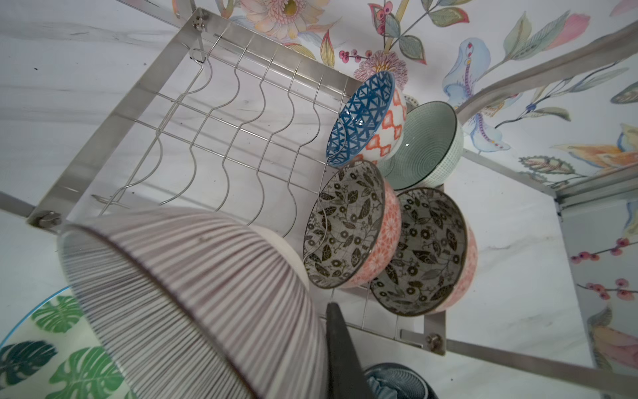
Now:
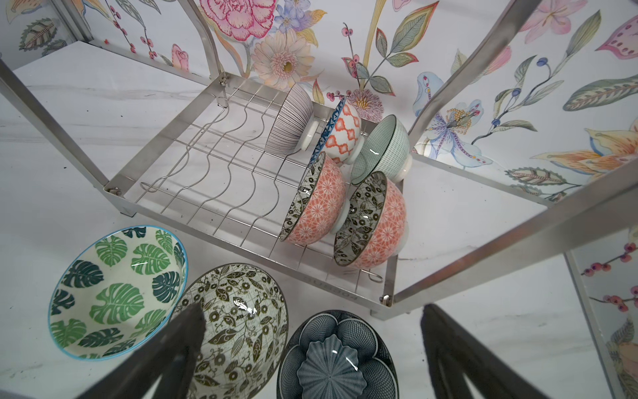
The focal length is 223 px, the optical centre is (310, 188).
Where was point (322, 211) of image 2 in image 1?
[382, 260]
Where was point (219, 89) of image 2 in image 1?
[193, 36]
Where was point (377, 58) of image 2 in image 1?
[416, 10]
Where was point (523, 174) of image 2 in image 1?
[536, 162]
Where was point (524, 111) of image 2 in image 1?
[567, 98]
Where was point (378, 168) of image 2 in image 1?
[429, 178]
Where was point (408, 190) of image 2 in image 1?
hidden
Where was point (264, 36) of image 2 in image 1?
out of view
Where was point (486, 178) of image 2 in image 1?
[499, 164]
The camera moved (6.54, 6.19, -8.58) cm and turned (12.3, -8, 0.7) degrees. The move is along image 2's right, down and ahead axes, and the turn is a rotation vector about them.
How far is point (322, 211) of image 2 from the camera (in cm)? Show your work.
Same point in image 1: (382, 260)
Lens distortion: small
Without the rotation = (382, 260) rotated by (-12.3, 8, -0.7) degrees = (430, 323)
Parallax in y = 323 - 211 = 112 px
Pixels from centre = 323 - 188 = 135 px
Depth = (focal length × move down - pixels from centre × move ahead) / parallax = (223 × 6.19 - 135 × (-8.58)) / 112 = (1380.37 - (-1158.3)) / 112 = 2538.67 / 112 = 22.7 cm
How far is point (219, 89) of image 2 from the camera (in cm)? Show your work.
Same point in image 1: (193, 36)
Lens distortion: small, but non-square pixels can throw off triangulation
Estimated depth ≈ 43.2 cm
